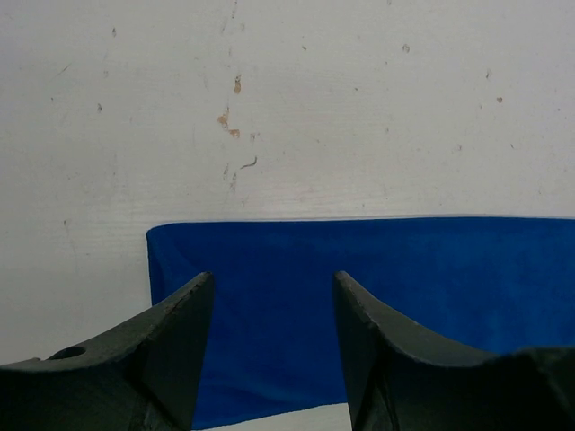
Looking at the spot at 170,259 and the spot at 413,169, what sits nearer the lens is the spot at 170,259.
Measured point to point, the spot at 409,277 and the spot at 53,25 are 345 millimetres apart.
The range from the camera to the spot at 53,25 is 261 millimetres.
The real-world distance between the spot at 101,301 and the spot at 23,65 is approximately 183 millimetres.
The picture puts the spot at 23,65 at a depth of 255 millimetres.
